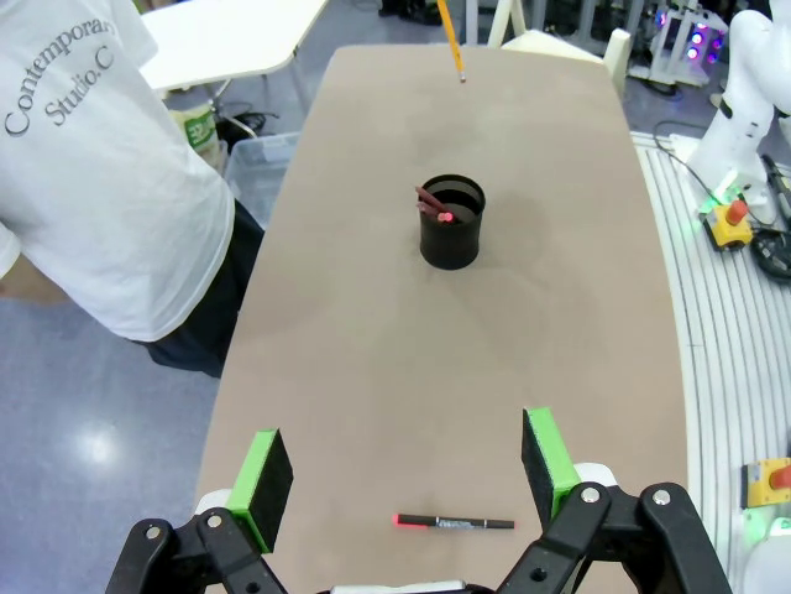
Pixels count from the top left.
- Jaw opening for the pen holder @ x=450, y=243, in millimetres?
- Probably around 73 mm.
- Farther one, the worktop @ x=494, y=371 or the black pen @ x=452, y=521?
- The worktop, by depth.
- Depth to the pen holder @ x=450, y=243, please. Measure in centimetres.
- It's 54.6 cm away.
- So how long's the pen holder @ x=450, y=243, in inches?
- 4.9 in, roughly.
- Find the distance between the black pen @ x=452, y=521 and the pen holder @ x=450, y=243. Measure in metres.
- The distance is about 0.325 m.
